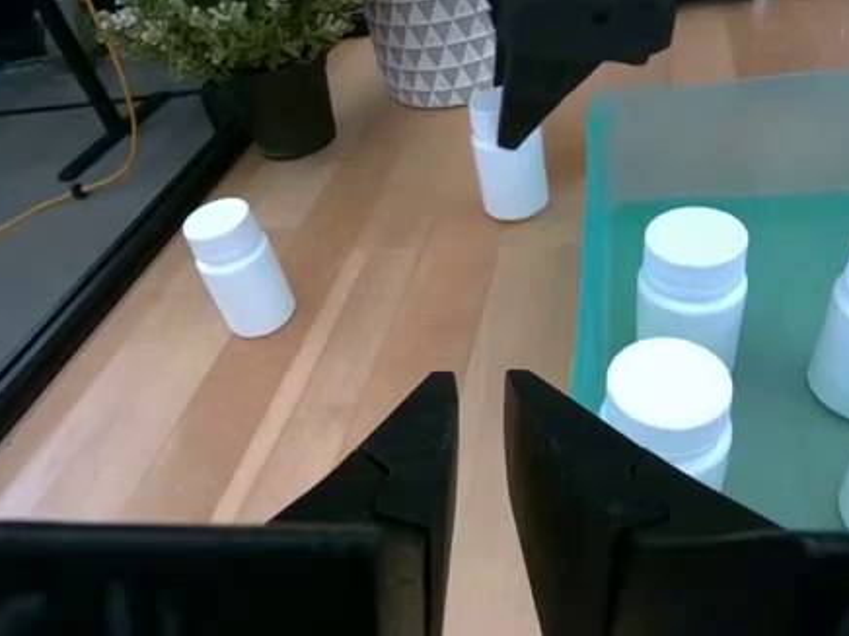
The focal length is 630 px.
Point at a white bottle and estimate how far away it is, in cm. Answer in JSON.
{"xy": [238, 265], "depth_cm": 32.8}
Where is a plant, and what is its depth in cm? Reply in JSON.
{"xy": [238, 2], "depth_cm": 37.3}
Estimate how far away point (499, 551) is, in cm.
23.7
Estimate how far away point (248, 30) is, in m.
0.390
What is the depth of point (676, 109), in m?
0.342
